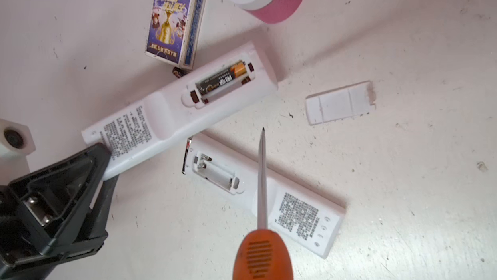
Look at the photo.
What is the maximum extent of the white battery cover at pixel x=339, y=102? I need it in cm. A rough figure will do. 6 centimeters
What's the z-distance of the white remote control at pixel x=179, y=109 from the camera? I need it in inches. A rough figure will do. 9 inches
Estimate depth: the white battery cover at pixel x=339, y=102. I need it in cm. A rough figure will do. 24 centimeters
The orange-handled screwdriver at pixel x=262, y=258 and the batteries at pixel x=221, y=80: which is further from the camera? the batteries
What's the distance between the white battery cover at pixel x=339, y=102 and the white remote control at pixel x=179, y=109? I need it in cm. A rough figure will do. 14 centimeters
